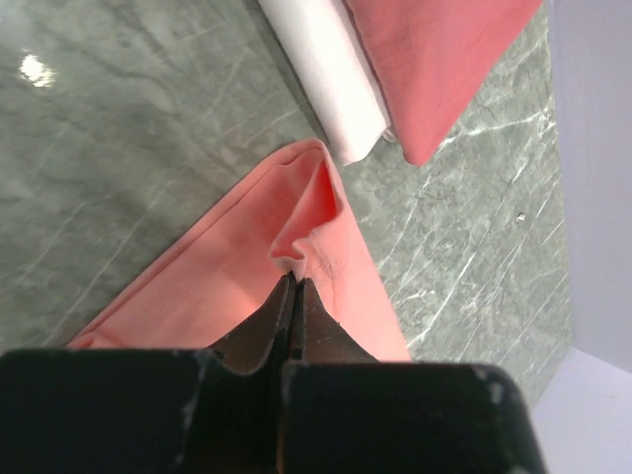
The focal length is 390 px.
Distance between point <100, 188> and point <46, 149> please
Report lengths in cm.

2.2

From this vantage point, how far off is point <100, 188>, in cm?

15.2

What is the distance between the camera and point <434, 249>, in cm?

33.1

Depth to point <403, 291>, please. Report lengths in cm.

32.1

Of point <162, 335> and point <46, 149>, which is a longer way from the camera?

point <162, 335>

